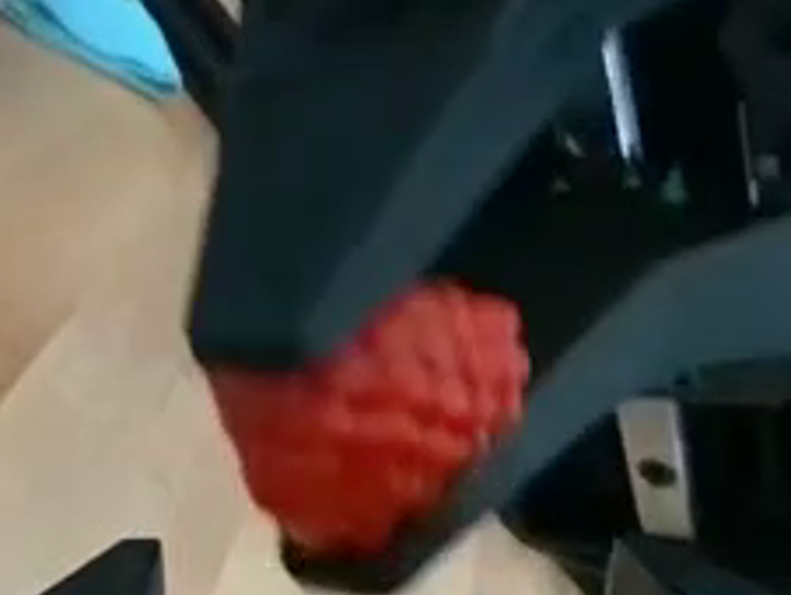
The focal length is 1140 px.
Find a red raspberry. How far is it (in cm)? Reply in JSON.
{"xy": [355, 428], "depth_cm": 9.6}
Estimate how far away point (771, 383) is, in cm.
15.5
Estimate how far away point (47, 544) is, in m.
0.315
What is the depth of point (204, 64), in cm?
56.5
